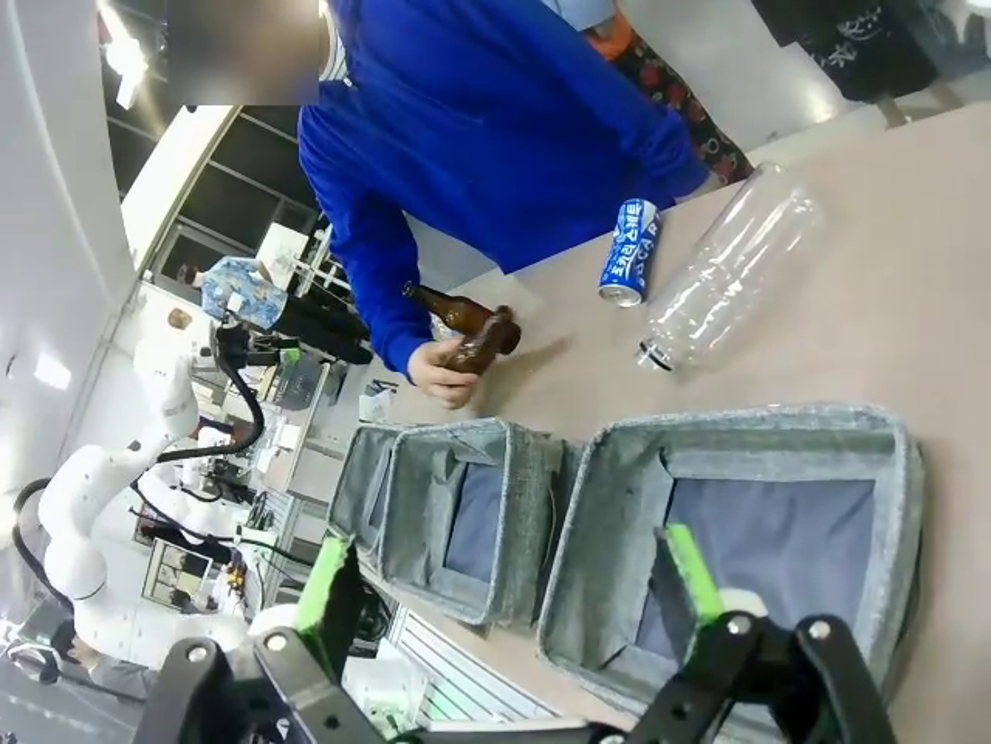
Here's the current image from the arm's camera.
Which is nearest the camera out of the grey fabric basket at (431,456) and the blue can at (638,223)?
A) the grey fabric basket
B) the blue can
B) the blue can
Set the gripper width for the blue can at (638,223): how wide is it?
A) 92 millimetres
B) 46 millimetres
B) 46 millimetres
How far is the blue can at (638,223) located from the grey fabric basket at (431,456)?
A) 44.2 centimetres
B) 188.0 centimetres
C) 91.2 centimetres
A) 44.2 centimetres
